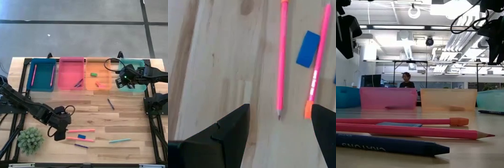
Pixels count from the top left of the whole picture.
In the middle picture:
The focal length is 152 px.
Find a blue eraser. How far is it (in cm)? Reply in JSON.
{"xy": [308, 42], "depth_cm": 21.9}
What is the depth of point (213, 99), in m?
0.199
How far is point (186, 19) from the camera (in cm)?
20.3
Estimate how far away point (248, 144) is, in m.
0.201
